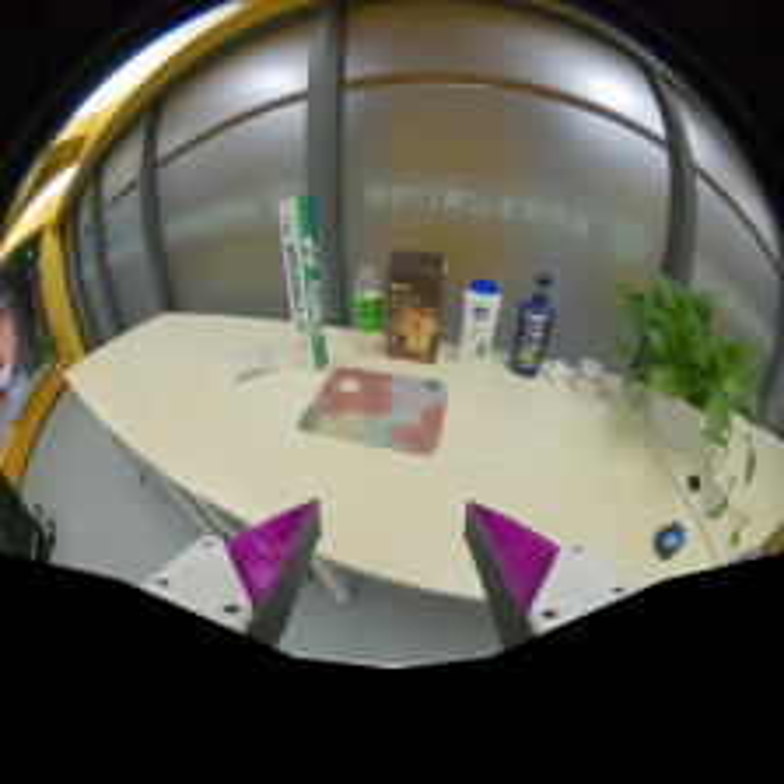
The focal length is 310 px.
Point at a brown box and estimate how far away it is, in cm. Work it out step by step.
Position in the image: (418, 306)
Edges: (385, 304), (440, 308)
Size in pixels = √((440 - 385)² + (308 - 304)²) = 55 px
Physical size ≈ 12.0 cm
Depth = focal length · physical size / size in pixels = 310 · 12.0 / 55 = 67.6 cm
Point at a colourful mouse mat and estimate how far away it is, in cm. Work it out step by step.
Position in the image: (376, 407)
Edges: (315, 396), (442, 421)
Size in pixels = √((442 - 315)² + (421 - 396)²) = 129 px
Physical size ≈ 25.7 cm
Depth = focal length · physical size / size in pixels = 310 · 25.7 / 129 = 61.8 cm
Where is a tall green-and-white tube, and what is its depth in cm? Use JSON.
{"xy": [299, 278], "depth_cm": 54.8}
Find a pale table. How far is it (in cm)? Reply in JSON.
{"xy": [211, 393], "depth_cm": 62.1}
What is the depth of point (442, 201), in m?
0.659
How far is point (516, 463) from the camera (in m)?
0.475
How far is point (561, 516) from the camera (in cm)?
38.7
